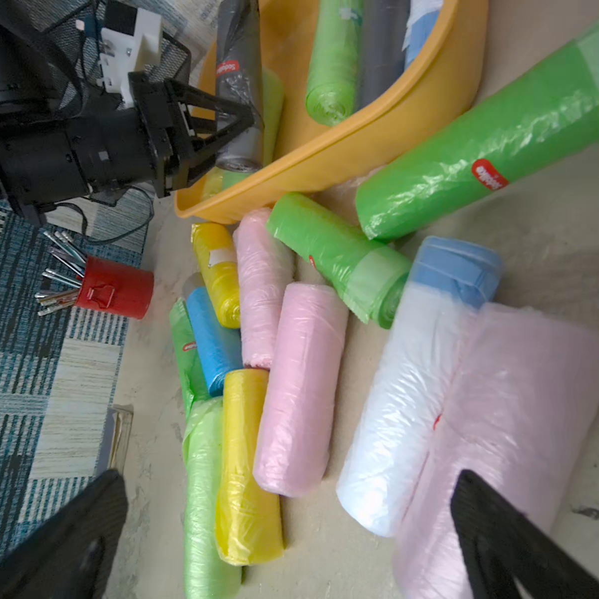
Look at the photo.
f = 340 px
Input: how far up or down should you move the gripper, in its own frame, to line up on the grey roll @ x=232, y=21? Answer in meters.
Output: For the arm to point straight at the grey roll @ x=232, y=21, its up/down shift in gripper coordinates is 0.163 meters up.
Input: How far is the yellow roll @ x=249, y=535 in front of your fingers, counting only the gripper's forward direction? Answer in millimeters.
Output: Approx. 86 millimeters.
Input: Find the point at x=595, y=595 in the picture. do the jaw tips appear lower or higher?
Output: The jaw tips are higher in the picture.
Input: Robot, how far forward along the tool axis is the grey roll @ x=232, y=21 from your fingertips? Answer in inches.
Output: 12.9 inches ahead.
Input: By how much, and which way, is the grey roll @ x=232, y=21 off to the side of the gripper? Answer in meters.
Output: Close to 0.055 meters to the left.
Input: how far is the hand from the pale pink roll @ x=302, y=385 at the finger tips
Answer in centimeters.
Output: The fingertips are 13.9 centimeters from the pale pink roll @ x=302, y=385.
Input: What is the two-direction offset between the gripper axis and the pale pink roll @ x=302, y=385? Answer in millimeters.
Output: To line the gripper up with the pale pink roll @ x=302, y=385 in its own frame, it should move 8 millimeters to the right and 67 millimeters down.
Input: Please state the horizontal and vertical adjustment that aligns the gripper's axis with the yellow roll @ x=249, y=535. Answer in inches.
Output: To center the yellow roll @ x=249, y=535 on the tool axis, the gripper moves 1.2 inches to the left and 6.6 inches down.
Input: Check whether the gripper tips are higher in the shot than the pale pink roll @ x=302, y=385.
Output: No.
